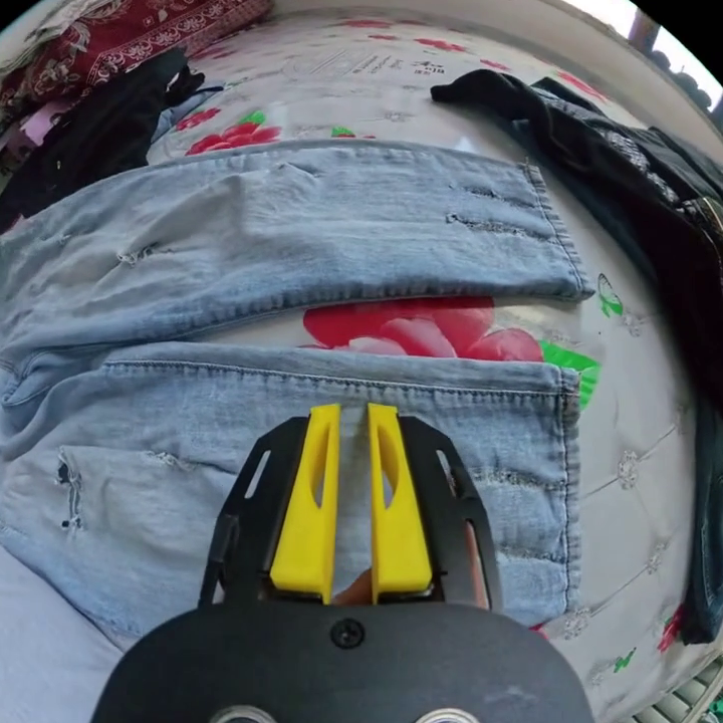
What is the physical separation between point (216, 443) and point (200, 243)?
0.593 ft

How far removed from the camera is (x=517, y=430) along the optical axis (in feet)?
0.542

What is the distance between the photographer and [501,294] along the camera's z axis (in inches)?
7.97

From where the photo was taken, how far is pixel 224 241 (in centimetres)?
21.7

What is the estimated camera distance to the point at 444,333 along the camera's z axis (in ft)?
0.628

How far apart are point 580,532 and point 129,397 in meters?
0.356

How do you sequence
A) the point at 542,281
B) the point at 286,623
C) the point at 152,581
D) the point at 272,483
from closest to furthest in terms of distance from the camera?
the point at 286,623, the point at 272,483, the point at 152,581, the point at 542,281

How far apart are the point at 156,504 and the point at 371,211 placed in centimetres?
27.8

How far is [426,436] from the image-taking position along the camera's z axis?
9.8 cm

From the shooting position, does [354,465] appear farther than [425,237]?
No

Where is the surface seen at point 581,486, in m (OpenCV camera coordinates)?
(0.165, 0.081, 0.158)

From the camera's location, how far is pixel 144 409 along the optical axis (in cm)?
17.0

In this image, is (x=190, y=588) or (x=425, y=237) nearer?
(x=190, y=588)

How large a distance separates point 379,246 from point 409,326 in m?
0.067

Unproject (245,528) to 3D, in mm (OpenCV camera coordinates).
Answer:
(-30, 43, 61)

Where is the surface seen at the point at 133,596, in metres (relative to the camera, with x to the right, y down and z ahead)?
(-0.176, 0.171, 0.117)

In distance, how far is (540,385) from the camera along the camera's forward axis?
0.165 meters

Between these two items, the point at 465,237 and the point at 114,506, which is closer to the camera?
the point at 114,506

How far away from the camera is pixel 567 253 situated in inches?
8.69

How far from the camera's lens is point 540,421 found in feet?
0.542

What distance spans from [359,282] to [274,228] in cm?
9.1

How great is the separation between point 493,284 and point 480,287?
1.2cm

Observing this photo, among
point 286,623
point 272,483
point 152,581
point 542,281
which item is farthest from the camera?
point 542,281
